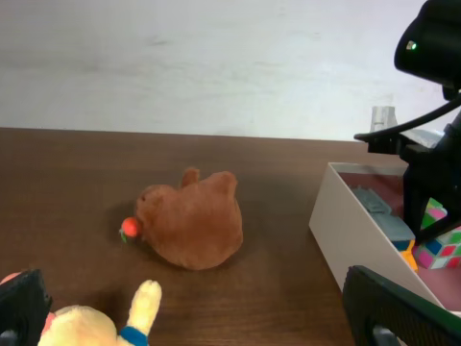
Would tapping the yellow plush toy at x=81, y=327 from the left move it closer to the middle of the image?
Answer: Yes.
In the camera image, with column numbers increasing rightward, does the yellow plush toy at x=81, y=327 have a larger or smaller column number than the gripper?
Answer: Smaller.
